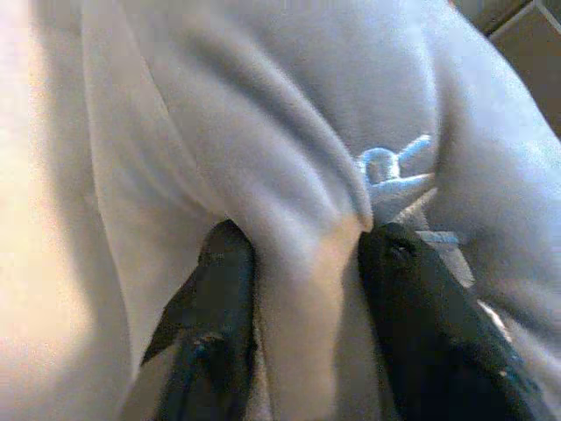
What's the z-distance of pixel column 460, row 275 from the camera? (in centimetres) approx. 9.3 centimetres
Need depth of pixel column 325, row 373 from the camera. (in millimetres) approx. 76 millimetres
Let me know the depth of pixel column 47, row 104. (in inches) approx. 8.1 inches
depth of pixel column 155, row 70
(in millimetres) approx. 94 millimetres
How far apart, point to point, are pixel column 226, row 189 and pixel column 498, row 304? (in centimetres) approx. 7.3 centimetres
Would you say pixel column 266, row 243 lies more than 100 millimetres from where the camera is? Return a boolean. false
